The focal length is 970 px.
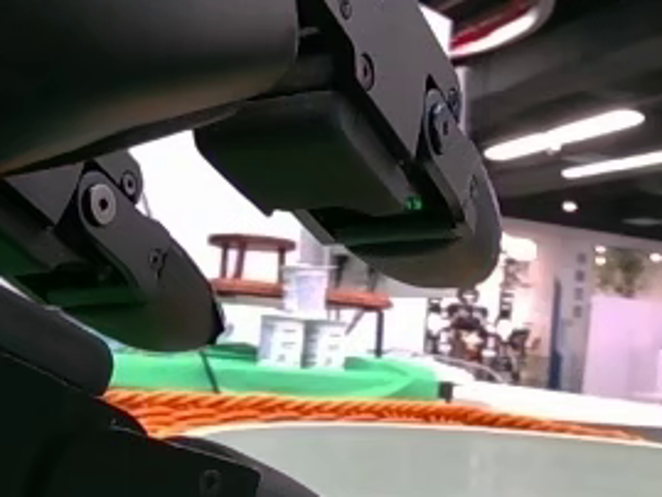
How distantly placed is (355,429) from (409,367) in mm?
855

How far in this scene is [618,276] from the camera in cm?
637.6

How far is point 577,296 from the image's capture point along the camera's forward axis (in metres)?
6.33

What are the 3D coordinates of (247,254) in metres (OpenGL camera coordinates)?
(-0.119, -0.011, -1.377)

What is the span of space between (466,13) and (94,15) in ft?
20.99

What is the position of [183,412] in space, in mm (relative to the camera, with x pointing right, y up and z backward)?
(-77, -85, -496)

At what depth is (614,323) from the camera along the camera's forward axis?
250.14 inches

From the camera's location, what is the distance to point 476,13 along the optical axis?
624.0cm

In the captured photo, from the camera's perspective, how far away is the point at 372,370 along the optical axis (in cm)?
114.2

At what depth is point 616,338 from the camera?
20.850 feet

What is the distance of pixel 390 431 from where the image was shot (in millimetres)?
321

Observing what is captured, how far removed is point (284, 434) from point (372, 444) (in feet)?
0.11

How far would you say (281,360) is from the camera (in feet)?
3.63

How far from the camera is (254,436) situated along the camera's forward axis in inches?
11.60

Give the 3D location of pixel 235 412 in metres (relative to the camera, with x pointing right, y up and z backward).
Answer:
(-0.051, -0.088, -0.510)
